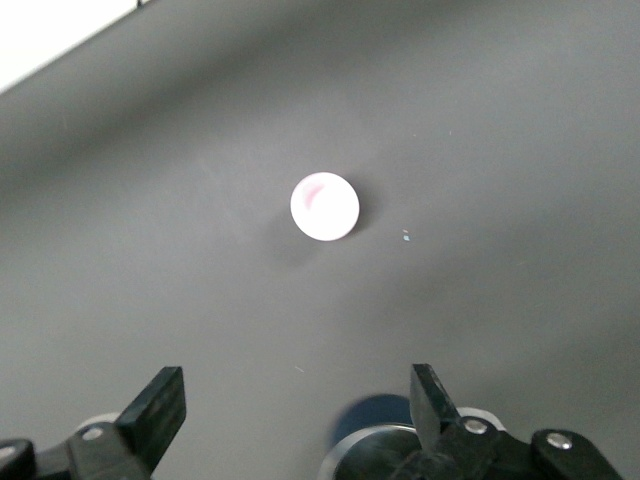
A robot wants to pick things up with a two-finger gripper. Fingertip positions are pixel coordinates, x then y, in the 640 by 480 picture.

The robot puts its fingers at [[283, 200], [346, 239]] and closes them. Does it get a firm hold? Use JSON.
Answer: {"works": true}

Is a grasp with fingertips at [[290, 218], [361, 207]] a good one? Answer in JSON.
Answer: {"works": true}

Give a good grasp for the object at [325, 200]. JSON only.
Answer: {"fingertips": [[289, 197], [359, 214]]}

